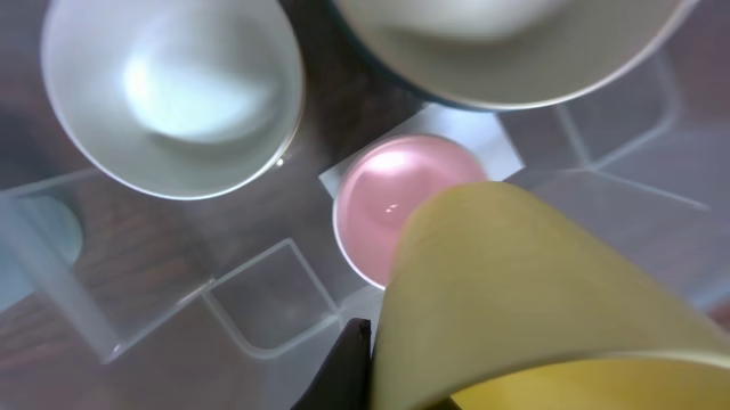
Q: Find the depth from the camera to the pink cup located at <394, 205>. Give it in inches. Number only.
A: 10.1
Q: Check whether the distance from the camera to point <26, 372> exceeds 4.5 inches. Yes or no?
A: Yes.
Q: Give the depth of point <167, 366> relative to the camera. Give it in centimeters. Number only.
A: 27.9
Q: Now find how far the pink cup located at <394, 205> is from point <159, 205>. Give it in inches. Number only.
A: 6.5
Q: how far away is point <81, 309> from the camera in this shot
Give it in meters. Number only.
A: 0.270
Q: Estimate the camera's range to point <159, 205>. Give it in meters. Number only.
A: 0.258
